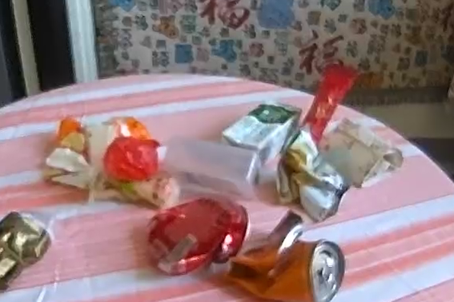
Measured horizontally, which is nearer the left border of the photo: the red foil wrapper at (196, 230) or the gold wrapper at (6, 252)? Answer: The gold wrapper
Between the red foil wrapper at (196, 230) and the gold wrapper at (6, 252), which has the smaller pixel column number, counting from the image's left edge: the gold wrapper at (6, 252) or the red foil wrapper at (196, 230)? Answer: The gold wrapper
